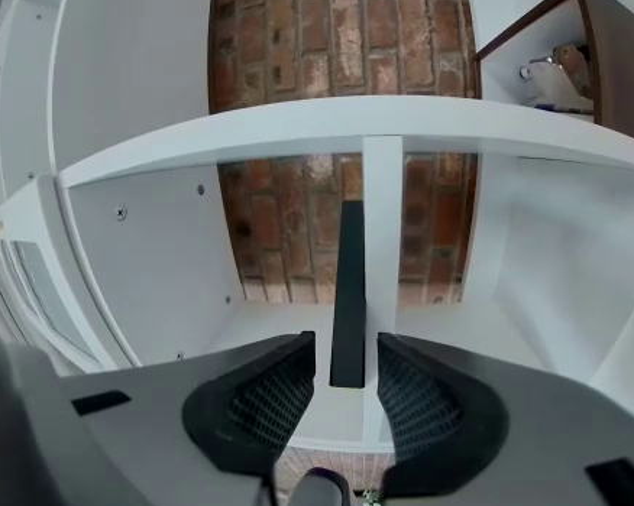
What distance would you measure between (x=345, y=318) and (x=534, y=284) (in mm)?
302

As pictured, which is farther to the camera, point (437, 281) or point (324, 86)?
point (437, 281)

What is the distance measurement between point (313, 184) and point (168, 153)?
307 mm

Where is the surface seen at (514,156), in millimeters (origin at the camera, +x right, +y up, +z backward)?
(290, 135, -226)

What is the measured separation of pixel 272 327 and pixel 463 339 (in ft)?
0.943

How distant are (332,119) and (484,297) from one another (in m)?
0.409

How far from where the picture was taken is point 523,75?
0.519ft

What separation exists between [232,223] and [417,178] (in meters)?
0.372

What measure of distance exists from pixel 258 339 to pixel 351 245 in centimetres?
26.1

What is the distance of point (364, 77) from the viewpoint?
0.936ft

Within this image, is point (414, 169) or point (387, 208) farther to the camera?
point (414, 169)

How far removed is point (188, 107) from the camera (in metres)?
0.255

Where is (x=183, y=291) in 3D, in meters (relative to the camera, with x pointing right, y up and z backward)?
(-0.172, -0.052, -0.263)

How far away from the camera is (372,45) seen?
0.258m

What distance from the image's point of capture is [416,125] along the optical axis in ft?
0.214

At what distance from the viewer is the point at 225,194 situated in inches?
16.41

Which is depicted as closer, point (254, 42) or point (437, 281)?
point (254, 42)

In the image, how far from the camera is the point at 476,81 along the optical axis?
0.627ft

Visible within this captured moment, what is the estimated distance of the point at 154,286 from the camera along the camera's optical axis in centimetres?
21.8

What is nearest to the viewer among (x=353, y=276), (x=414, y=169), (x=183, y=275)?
(x=353, y=276)

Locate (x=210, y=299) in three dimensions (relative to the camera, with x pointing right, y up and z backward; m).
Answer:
(-0.160, -0.073, -0.318)

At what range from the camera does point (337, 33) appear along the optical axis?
0.850 feet

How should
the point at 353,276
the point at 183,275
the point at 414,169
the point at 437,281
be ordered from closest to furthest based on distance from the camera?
the point at 353,276 < the point at 183,275 < the point at 414,169 < the point at 437,281
